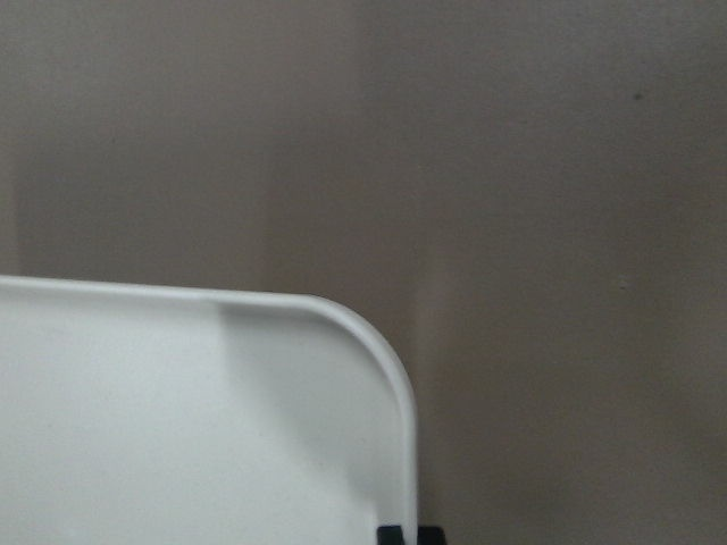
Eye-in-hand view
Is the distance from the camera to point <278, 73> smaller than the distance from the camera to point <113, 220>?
yes
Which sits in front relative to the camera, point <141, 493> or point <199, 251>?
point <141, 493>
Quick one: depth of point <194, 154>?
~14.1 in
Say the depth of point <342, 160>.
~12.6 in
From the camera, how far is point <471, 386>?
~11.9 in
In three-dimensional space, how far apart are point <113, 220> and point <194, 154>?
~3.5 in
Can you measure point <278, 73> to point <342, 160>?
~2.8 in
